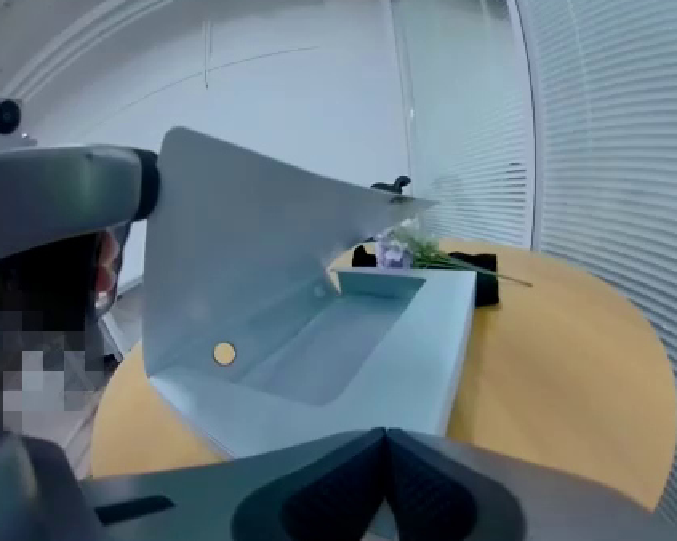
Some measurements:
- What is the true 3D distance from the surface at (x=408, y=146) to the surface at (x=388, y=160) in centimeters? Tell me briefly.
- Around 17.2 centimetres, point to point.
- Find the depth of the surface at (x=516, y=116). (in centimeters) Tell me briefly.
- Roughly 54.8 centimetres.
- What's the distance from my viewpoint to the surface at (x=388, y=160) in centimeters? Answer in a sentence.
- Its depth is about 160.9 centimetres.
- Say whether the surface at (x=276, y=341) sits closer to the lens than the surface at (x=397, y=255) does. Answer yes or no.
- Yes
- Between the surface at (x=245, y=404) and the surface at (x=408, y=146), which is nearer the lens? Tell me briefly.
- The surface at (x=245, y=404), by the look of it.
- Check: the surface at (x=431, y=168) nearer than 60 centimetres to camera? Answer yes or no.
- No
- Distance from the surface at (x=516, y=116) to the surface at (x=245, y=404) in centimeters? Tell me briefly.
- Approximately 89.6 centimetres.
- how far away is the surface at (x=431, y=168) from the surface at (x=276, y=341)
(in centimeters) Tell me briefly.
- Looks like 128.7 centimetres.
